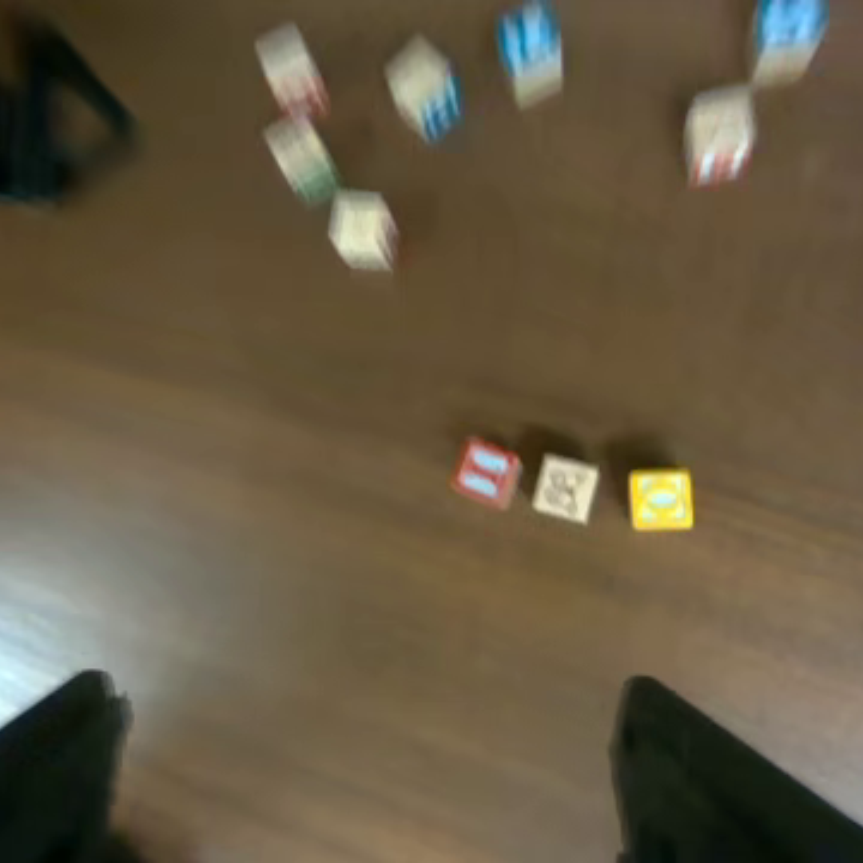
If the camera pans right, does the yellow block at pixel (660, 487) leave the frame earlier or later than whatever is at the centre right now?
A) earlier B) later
B
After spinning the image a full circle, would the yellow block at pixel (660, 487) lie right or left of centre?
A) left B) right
B
